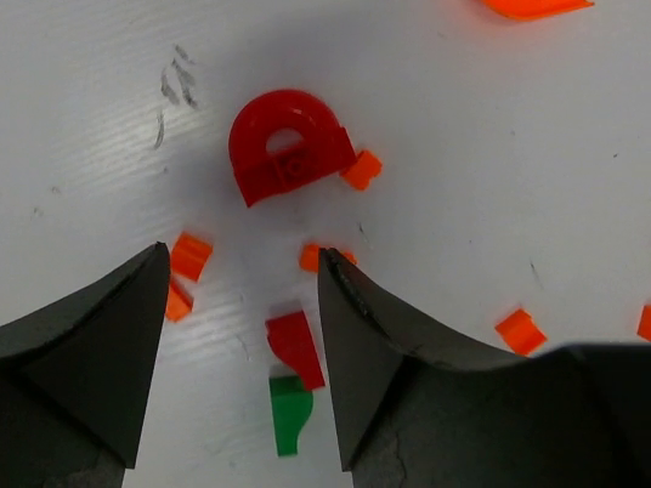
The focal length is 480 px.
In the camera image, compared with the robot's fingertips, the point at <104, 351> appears lower.
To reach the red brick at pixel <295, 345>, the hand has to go right.
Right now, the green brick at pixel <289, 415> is 4.2in from the gripper tips.
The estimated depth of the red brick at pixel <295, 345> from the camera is 8.2in.
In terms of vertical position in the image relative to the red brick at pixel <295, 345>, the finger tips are further up.
